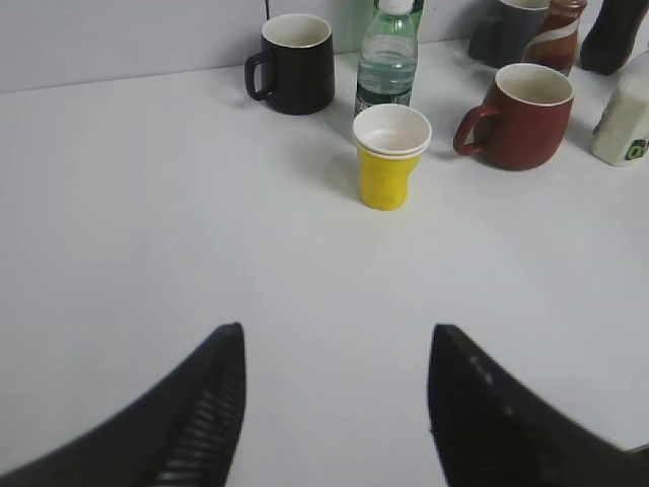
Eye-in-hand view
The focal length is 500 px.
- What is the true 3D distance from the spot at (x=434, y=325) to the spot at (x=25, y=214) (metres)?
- 0.391 metres.
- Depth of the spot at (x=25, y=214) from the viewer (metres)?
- 0.479 metres.
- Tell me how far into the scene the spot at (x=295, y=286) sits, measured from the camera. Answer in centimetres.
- 42.5 centimetres.
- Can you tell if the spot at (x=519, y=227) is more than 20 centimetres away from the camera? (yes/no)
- Yes.
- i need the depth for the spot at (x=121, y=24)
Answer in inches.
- 23.4 inches.
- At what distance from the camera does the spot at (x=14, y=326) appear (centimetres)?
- 39.5 centimetres.
